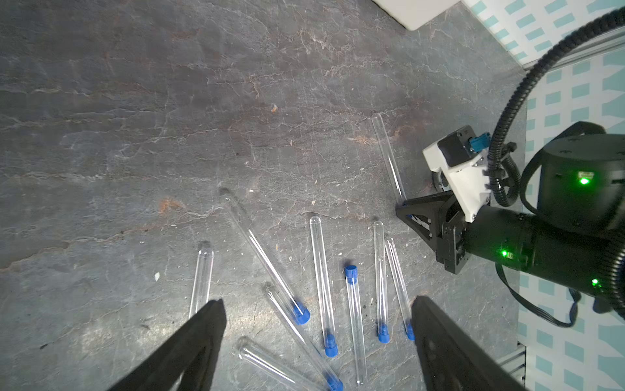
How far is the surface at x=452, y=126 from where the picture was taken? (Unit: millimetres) 423
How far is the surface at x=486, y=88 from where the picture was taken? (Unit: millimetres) 495
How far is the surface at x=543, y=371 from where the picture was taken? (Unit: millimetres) 551
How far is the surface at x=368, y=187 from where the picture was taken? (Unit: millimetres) 313
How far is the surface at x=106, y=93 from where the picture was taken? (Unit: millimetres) 175
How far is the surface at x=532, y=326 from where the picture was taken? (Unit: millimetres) 577
